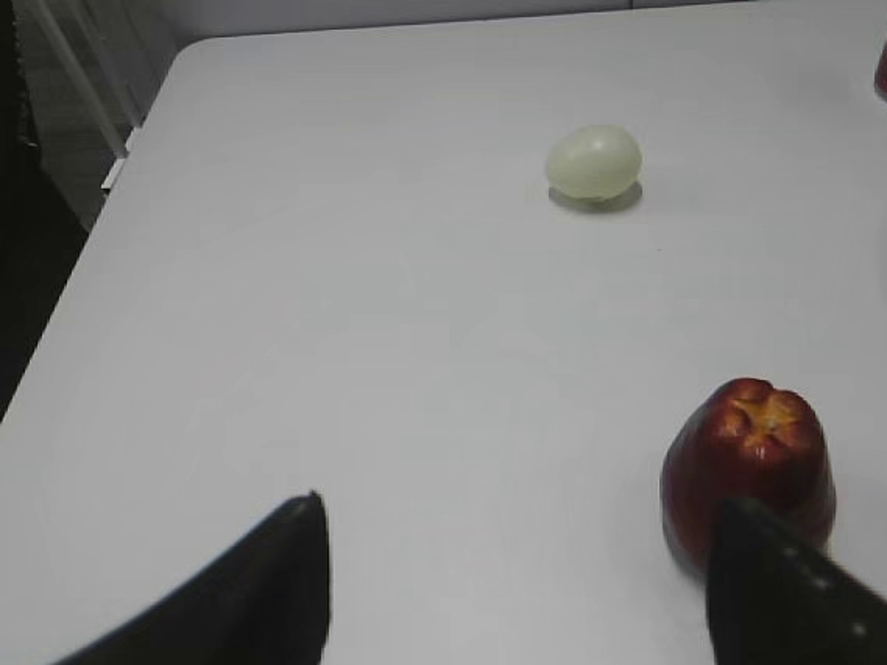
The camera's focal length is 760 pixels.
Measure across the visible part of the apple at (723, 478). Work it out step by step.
Real size ≈ 7.1 cm
Edge pixels: (660, 496), (826, 450)
Size in pixels = √((826 - 660)² + (496 - 450)²) = 172 px
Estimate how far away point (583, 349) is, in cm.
42.1
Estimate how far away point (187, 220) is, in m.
0.524
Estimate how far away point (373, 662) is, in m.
0.324
